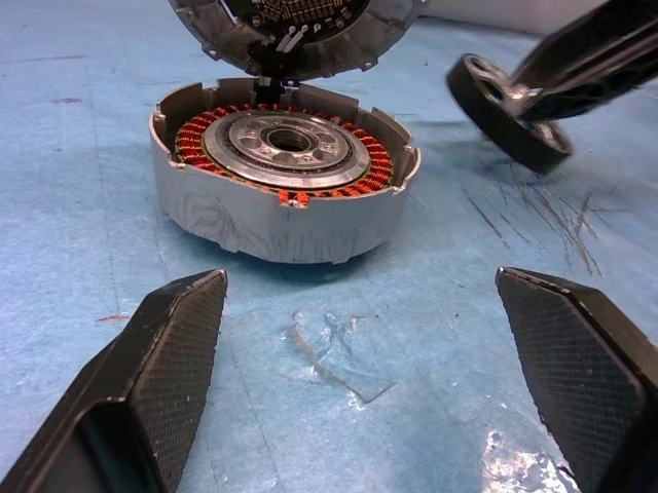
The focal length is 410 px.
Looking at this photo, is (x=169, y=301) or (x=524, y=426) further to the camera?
(x=524, y=426)

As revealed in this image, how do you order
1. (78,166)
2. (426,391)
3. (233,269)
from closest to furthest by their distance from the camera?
(426,391) → (233,269) → (78,166)

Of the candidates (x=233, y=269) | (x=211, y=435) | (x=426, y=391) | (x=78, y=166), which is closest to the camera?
(x=211, y=435)

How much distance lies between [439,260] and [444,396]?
60 mm

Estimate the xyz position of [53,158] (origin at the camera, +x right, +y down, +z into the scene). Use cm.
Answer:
(-11.1, -3.6, 16.1)

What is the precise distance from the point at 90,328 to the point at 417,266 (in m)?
0.11

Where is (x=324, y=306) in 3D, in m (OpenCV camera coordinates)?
(-0.002, 0.019, 0.128)

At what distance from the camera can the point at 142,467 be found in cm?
6.3

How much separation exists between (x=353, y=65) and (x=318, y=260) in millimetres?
87

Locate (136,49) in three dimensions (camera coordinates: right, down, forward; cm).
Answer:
(-13.4, -13.8, 27.8)

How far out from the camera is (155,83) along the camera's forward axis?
237mm

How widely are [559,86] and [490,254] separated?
102mm

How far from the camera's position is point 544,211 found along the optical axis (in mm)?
206

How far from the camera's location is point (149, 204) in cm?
15.0

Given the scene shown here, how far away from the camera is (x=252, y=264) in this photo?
13.8 cm

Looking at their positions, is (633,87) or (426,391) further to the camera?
(633,87)

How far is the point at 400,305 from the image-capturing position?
135mm

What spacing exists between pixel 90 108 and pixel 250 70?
0.309 ft

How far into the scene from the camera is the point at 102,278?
0.392 ft

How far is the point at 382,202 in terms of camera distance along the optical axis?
0.420ft

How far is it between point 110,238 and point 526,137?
0.20 metres

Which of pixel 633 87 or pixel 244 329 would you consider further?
pixel 633 87

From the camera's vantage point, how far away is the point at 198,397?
92mm
